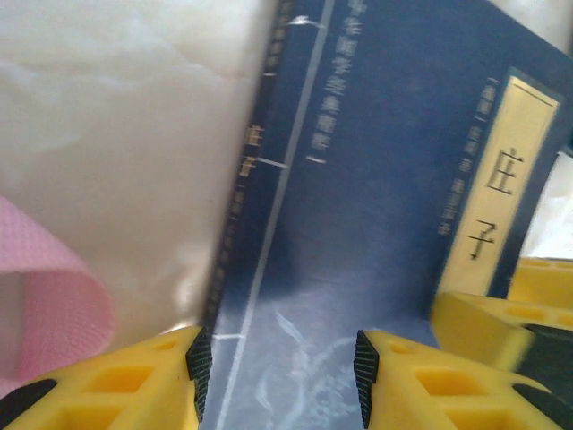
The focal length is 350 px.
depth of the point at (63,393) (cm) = 6
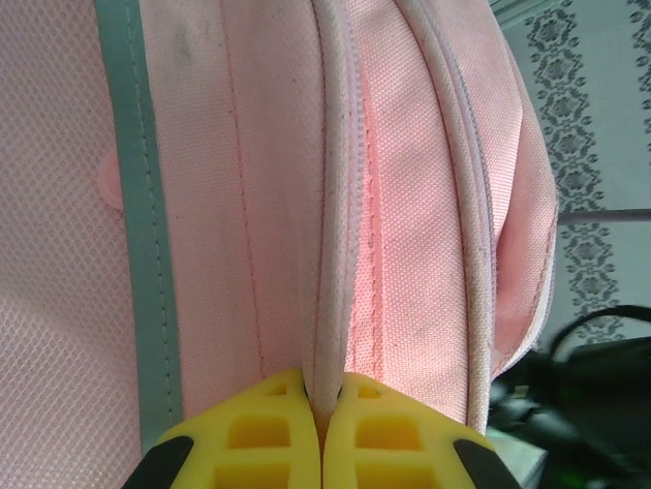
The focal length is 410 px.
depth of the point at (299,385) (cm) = 8
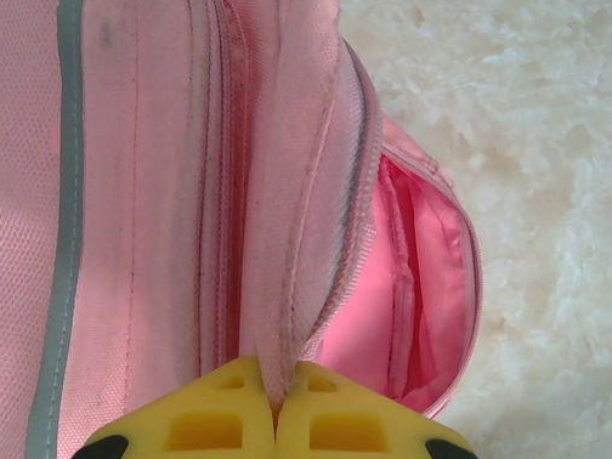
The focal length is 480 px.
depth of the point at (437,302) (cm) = 32
